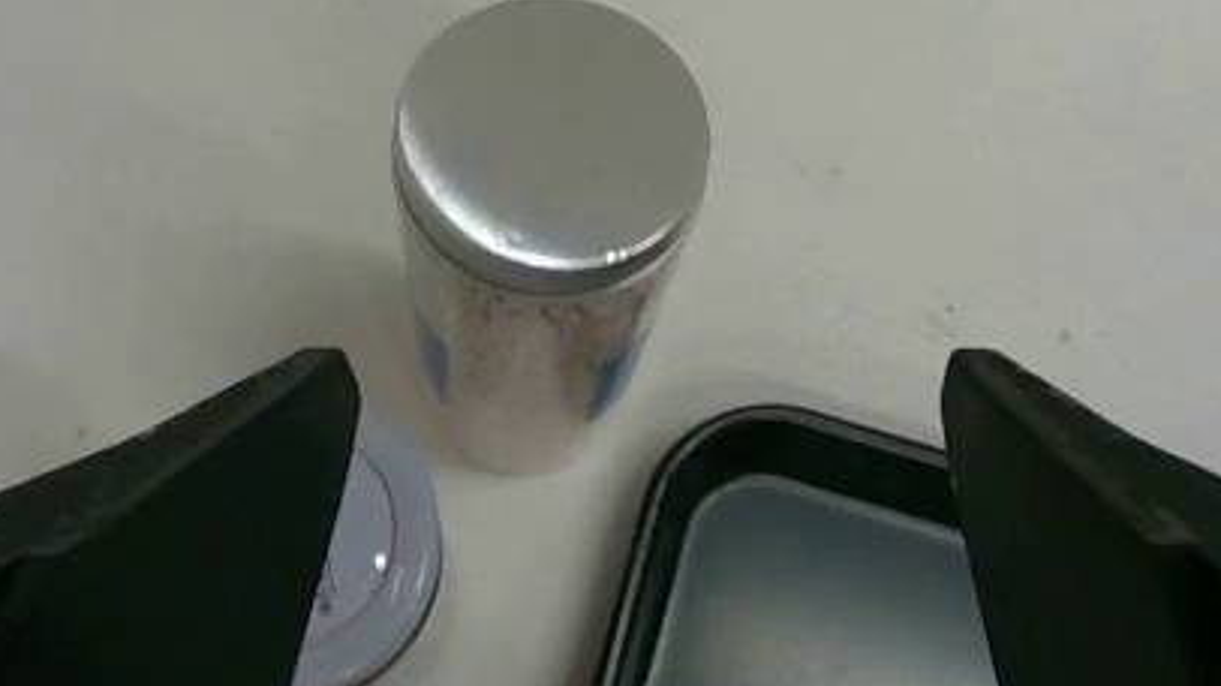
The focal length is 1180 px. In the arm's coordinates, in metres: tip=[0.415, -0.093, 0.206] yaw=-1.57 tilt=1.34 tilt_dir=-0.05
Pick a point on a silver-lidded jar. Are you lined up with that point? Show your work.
Silver-lidded jar: at (554, 127)
Where the gripper would land if it went straight down: (527, 615)
Offset right in the picture ~ -0.010 m, after correcting for the viewing angle (in raw pixels, the point is right of the landing spot)
Offset up in the picture ~ 0.062 m
Picture right, in the arm's axes = (cos(yaw), sin(yaw)) = (cos(-1.57), sin(-1.57)) = (0.001, -1.000)
Picture up, in the arm's axes = (-sin(yaw), cos(yaw)) = (1.000, 0.001)
Move = offset right * picture right + offset up * picture up = -0.010 * (0.001, -1.000) + 0.062 * (1.000, 0.001) = (0.062, 0.010) m
Target = tip + move = (0.415, -0.093) + (0.062, 0.010) = (0.477, -0.083) m
Length of the move = sqrt(0.062**2 + 0.010**2) = 0.063 m
Lined up (within 0.02 m)? 0.063 >= 0.02, so no
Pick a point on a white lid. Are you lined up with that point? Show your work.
White lid: at (386, 546)
Where the gripper would land if it went straight down: (527, 615)
Offset right in the picture ~ -0.035 m
Offset up in the picture ~ -0.002 m
Picture right, in the arm's axes = (cos(yaw), sin(yaw)) = (cos(-1.57), sin(-1.57)) = (0.001, -1.000)
Picture up, in the arm's axes = (-sin(yaw), cos(yaw)) = (1.000, 0.001)
Move = offset right * picture right + offset up * picture up = -0.035 * (0.001, -1.000) + (-0.002) * (1.000, 0.001) = (-0.002, 0.035) m
Target = tip + move = (0.415, -0.093) + (-0.002, 0.035) = (0.413, -0.058) m
Length of the move = sqrt((-0.002)**2 + 0.035**2) = 0.035 m
Lined up (within 0.02 m)? 0.035 >= 0.02, so no
